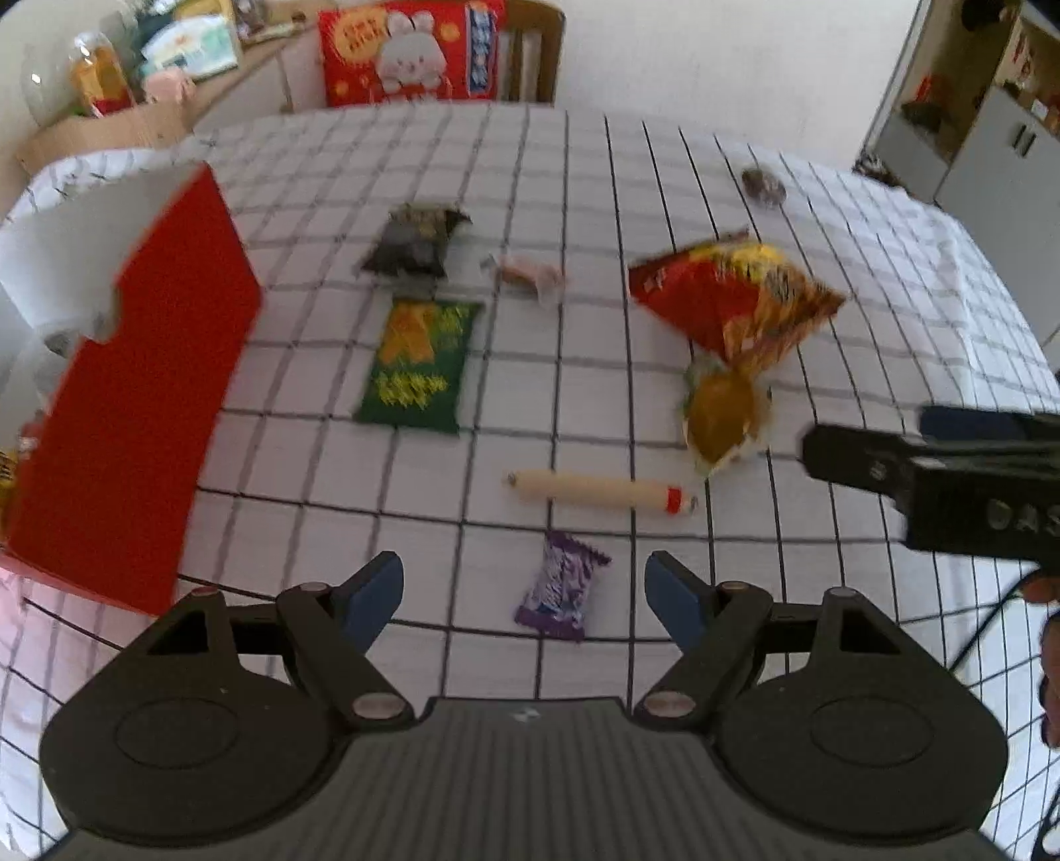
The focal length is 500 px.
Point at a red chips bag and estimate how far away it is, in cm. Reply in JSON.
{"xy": [737, 297], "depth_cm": 22.8}
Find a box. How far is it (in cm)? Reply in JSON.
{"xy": [141, 264], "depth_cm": 15.5}
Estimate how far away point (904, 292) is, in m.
0.319
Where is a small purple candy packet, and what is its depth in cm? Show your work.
Pixel: (554, 608)
Edge pixels: (546, 634), (582, 542)
Size in pixels = sqrt((582 - 546)^2 + (634 - 542)^2) = 99 px
True size: about 4.2 cm
Depth = focal length * true size / size in pixels = 500 * 4.2 / 99 = 21.2 cm
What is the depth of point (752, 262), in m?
0.221
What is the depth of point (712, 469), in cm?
21.8
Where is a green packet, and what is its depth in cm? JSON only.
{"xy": [417, 369], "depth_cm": 24.0}
